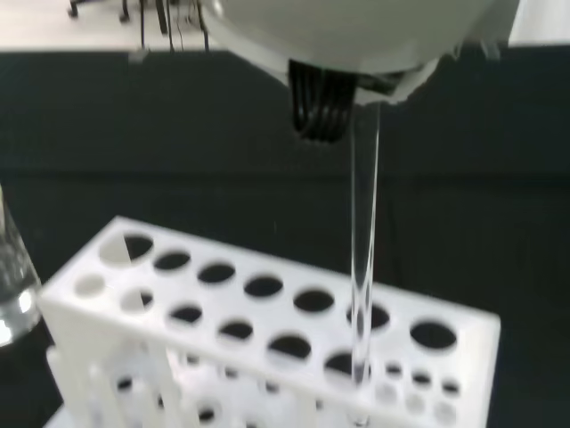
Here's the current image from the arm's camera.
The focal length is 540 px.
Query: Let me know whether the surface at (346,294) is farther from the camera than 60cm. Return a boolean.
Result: false
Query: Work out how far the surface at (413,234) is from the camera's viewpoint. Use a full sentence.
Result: The distance between the lens and the surface at (413,234) is 45.3cm.
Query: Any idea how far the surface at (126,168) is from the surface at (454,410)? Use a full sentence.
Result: The actual distance between the surface at (126,168) and the surface at (454,410) is close to 42.1cm.
